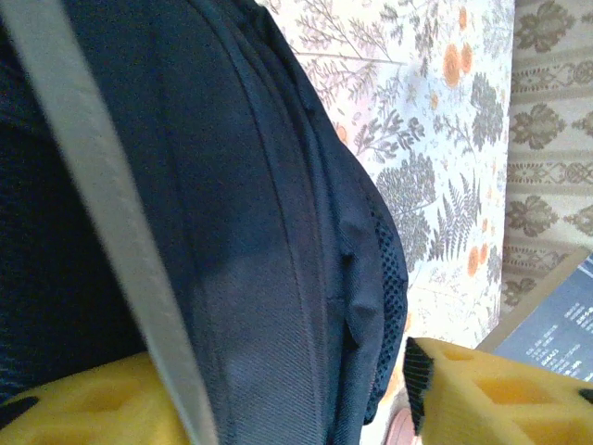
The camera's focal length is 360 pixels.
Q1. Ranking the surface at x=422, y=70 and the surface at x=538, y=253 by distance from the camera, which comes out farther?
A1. The surface at x=538, y=253 is deeper.

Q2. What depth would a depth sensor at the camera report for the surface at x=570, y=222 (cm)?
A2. Estimated at 54.8 cm.

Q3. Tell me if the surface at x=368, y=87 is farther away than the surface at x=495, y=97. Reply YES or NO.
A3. NO.

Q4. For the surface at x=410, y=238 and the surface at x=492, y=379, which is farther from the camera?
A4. The surface at x=410, y=238 lies farther out.

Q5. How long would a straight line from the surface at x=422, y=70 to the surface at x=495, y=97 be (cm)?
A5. 20.8 cm

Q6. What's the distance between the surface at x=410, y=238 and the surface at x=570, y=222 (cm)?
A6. Straight line: 38.8 cm.

